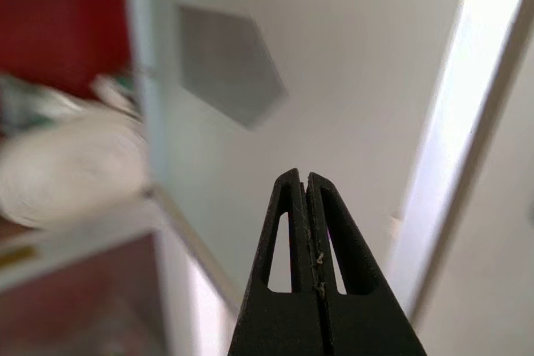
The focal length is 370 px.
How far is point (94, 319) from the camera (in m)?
0.801
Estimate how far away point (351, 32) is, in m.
0.291
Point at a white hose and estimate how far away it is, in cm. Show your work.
Pixel: (67, 168)
Edge pixels: (49, 126), (83, 216)
Size in pixels = sqrt((83 - 49)^2 + (216 - 126)^2) = 96 px
Physical size: about 17.7 cm
Distance from the camera = focal length * physical size / size in pixels = 370 * 17.7 / 96 = 68.2 cm
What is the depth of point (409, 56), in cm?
25.9
